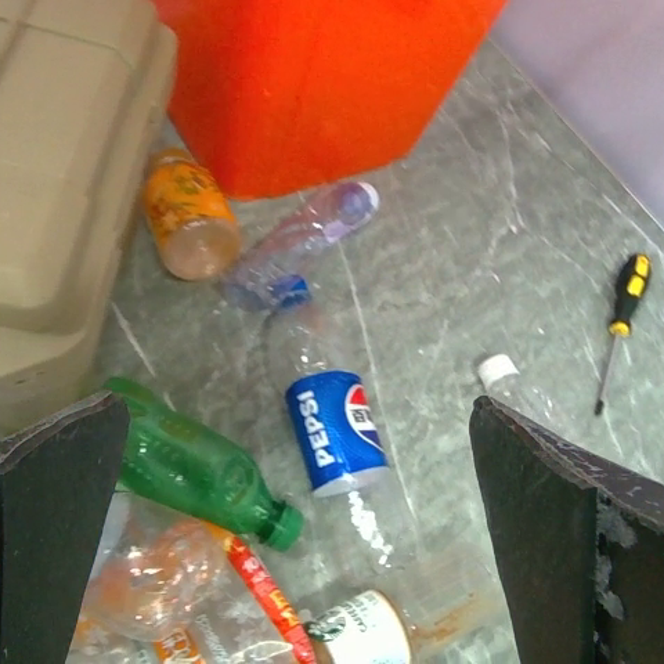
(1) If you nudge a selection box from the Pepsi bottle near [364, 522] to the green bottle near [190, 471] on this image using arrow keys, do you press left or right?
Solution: left
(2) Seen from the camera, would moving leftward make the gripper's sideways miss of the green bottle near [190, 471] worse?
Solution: no
